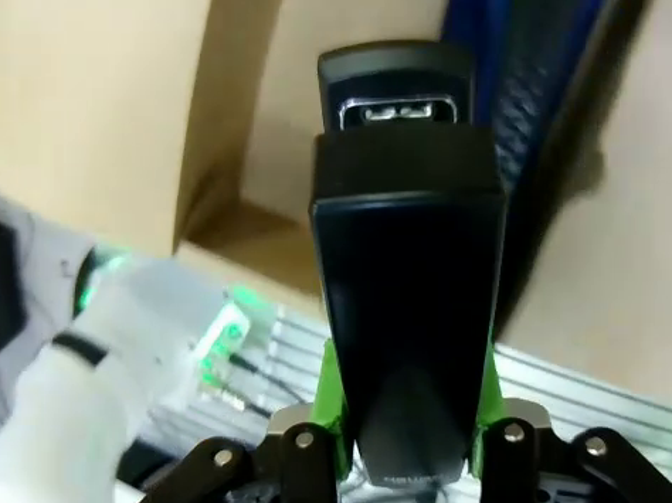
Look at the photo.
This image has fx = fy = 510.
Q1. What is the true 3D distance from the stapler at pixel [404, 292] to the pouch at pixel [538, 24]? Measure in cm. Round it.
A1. 14 cm

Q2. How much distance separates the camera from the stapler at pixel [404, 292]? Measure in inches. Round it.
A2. 4 in

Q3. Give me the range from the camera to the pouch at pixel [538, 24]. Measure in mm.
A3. 171 mm

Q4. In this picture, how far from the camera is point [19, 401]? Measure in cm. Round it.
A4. 34 cm

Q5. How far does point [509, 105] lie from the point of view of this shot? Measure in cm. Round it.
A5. 18 cm

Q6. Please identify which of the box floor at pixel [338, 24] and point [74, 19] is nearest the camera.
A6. Point [74, 19]

